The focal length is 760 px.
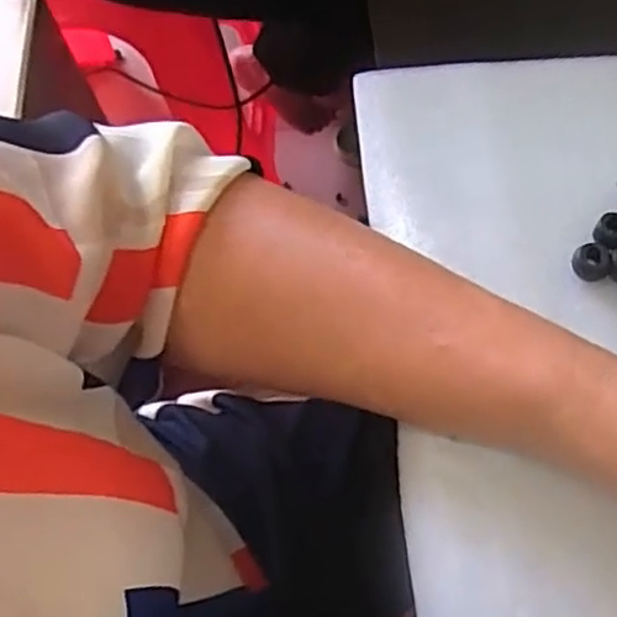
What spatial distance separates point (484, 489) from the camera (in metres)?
0.298

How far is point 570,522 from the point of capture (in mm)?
288

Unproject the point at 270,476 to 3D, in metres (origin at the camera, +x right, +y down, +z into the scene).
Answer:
(-0.019, 0.111, 0.520)

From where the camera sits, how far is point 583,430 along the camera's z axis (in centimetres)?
24.8

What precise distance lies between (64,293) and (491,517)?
176 mm

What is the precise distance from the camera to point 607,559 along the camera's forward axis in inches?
10.99

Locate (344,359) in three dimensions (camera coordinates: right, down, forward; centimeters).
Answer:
(1.6, 1.9, 28.9)

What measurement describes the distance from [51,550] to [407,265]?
153mm

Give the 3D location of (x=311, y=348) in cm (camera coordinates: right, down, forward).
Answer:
(0.4, 1.5, 29.2)

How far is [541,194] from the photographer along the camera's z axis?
0.357 m

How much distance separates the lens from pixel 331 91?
3.663 feet

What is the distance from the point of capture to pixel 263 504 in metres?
0.516

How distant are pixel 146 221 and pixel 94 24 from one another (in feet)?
2.245

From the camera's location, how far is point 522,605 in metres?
0.277

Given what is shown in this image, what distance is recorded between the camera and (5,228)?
274 mm

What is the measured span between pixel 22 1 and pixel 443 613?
2.528 feet
